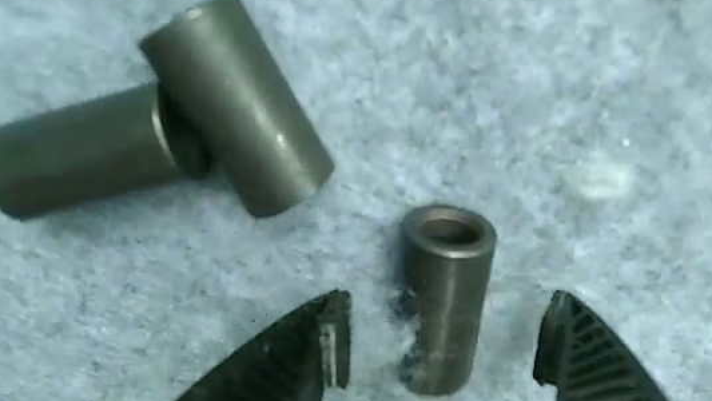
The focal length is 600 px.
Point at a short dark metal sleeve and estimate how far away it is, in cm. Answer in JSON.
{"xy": [450, 261], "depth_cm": 10.4}
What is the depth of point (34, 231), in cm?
12.3
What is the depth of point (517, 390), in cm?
13.9
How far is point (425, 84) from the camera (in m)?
0.108
